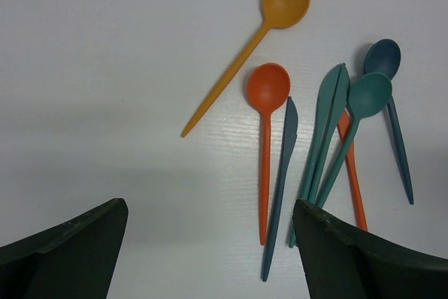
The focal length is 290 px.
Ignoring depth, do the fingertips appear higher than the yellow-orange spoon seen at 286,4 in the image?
nope
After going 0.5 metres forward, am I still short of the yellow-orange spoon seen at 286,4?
nope
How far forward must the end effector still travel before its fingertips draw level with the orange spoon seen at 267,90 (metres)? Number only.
0.150
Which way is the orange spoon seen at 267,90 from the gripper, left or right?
right
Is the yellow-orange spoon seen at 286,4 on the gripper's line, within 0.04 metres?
nope
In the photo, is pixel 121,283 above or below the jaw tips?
below
